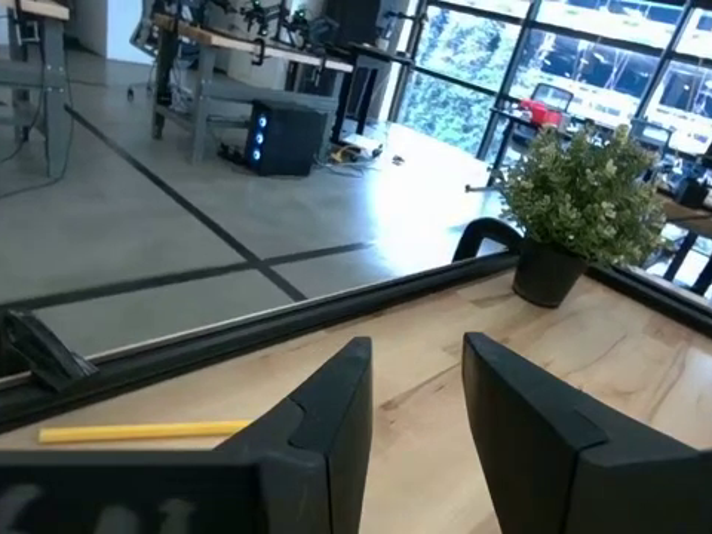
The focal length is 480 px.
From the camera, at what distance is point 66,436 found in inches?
10.36

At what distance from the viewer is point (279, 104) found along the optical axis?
3.238m

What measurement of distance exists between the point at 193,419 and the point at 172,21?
3.395 metres

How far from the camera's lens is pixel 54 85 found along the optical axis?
7.483ft

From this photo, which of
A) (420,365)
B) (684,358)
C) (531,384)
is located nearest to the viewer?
(531,384)

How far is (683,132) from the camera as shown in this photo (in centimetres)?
362.0

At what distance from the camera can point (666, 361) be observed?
548mm

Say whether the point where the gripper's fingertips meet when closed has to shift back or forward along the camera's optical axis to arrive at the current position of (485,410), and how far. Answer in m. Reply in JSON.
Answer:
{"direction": "back", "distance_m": 0.021}

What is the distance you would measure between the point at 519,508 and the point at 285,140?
11.157 ft

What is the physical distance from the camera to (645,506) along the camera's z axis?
4.4cm

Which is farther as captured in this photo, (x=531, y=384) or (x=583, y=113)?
(x=583, y=113)

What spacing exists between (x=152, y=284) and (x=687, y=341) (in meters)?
1.760

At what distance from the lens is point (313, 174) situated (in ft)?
12.180

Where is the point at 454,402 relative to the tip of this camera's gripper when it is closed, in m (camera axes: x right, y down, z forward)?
(0.066, 0.088, 0.272)

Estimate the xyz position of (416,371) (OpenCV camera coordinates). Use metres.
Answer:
(0.051, 0.089, 0.405)

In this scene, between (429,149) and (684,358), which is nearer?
(684,358)

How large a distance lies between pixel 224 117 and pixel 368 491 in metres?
3.599

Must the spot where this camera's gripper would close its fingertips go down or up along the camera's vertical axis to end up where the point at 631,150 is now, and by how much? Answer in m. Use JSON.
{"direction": "up", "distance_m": 0.148}

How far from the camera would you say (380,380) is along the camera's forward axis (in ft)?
1.257

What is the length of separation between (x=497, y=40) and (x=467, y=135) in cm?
83.9

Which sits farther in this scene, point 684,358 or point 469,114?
point 469,114

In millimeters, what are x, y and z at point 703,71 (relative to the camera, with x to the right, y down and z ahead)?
(2595, -1455, 3487)

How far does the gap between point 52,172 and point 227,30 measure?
1386 mm

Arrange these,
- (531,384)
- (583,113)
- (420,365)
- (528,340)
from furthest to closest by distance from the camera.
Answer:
(583,113)
(528,340)
(420,365)
(531,384)

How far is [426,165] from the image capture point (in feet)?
14.999

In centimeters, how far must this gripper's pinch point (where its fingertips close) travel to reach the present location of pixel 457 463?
25.0

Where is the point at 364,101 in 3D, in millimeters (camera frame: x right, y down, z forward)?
(73, -1416, 4136)
